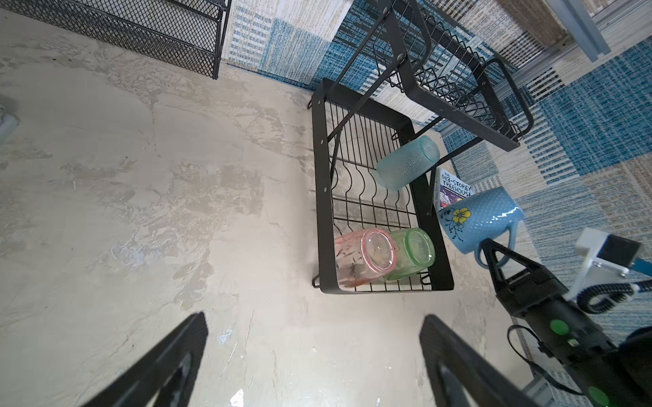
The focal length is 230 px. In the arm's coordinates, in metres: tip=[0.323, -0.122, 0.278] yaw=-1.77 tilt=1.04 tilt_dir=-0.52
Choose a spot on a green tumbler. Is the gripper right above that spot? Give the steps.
Green tumbler: pixel (415, 248)
Going straight down, the gripper lands at: (221, 329)
Offset right in the image ≈ 0.259 m
Offset up in the image ≈ 0.106 m
Image right, in the arm's axes = (cos(yaw), sin(yaw)) = (cos(-1.77), sin(-1.77)) = (-0.198, -0.980)
Image up, in the arm's axes = (-sin(yaw), cos(yaw)) = (0.980, -0.198)
Move = offset right * image right + offset up * image up = 0.259 * (-0.198, -0.980) + 0.106 * (0.980, -0.198) = (0.053, -0.275) m
New position = tip + move = (0.323, -0.122) + (0.053, -0.275) = (0.376, -0.397) m
Distance to move = sqrt(0.053^2 + (-0.275)^2) = 0.280 m
Lined up (within 0.02 m)? 0.280 >= 0.02, so no
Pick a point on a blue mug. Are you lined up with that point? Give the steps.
Blue mug: pixel (478, 218)
Going straight down, the gripper lands at: (221, 329)
Offset right in the image ≈ 0.345 m
Offset up in the image ≈ 0.146 m
Image right, in the arm's axes = (cos(yaw), sin(yaw)) = (cos(-1.77), sin(-1.77)) = (-0.198, -0.980)
Image up, in the arm's axes = (-sin(yaw), cos(yaw)) = (0.980, -0.198)
Move = offset right * image right + offset up * image up = 0.345 * (-0.198, -0.980) + 0.146 * (0.980, -0.198) = (0.075, -0.367) m
New position = tip + move = (0.323, -0.122) + (0.075, -0.367) = (0.398, -0.489) m
Distance to move = sqrt(0.075^2 + (-0.367)^2) = 0.375 m
Lined up (within 0.02 m)? 0.375 >= 0.02, so no
